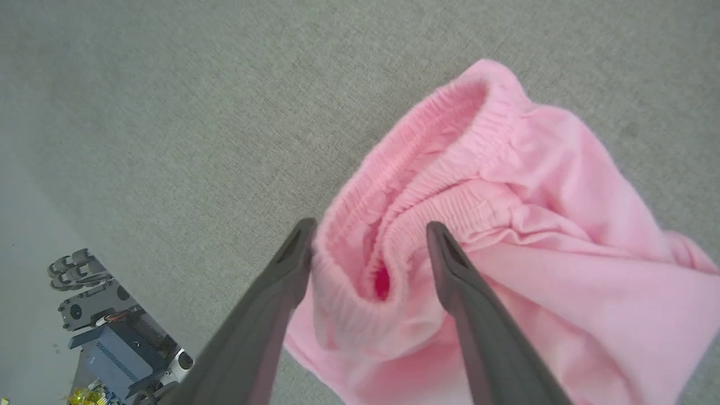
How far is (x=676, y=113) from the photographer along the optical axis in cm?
13.5

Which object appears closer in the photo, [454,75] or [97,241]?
[454,75]

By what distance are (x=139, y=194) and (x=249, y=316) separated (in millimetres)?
173

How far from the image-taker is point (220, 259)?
0.573 ft

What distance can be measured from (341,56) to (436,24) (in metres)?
0.054

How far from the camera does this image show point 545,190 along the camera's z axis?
13.8cm

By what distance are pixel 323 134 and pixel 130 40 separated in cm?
15.1

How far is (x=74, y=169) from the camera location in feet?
0.638

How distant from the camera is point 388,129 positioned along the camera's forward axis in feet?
0.496

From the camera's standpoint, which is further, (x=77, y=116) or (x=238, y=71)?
(x=77, y=116)

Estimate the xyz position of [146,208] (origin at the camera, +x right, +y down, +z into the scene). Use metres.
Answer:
(-0.144, 0.005, 0.184)

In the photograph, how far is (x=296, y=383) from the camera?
17.0 cm

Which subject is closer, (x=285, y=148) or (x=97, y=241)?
(x=285, y=148)

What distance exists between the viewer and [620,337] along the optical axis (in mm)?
129

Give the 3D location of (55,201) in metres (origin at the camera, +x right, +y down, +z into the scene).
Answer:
(-0.232, 0.001, 0.201)

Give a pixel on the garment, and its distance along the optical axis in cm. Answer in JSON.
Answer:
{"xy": [562, 236], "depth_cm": 13.5}

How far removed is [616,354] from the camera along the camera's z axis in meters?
0.130

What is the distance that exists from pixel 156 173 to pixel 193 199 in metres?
0.033
